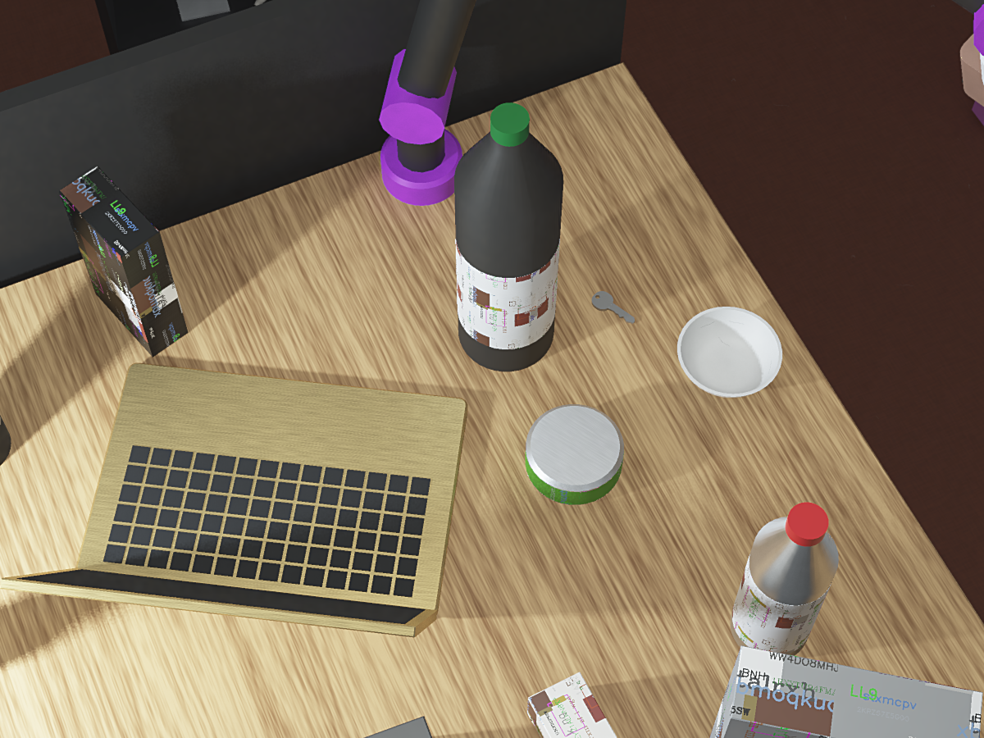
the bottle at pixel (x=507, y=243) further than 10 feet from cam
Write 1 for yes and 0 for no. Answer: 0
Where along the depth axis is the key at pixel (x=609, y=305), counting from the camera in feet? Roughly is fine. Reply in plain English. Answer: Somewhere near 5 feet.
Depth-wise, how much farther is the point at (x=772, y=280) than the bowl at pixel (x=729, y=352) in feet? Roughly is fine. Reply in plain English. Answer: Just about 4 feet.
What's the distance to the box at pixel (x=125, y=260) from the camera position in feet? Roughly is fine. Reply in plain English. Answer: It's roughly 5 feet from the lens.
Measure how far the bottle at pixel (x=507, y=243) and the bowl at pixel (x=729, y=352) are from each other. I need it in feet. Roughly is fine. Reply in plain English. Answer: ~1 foot
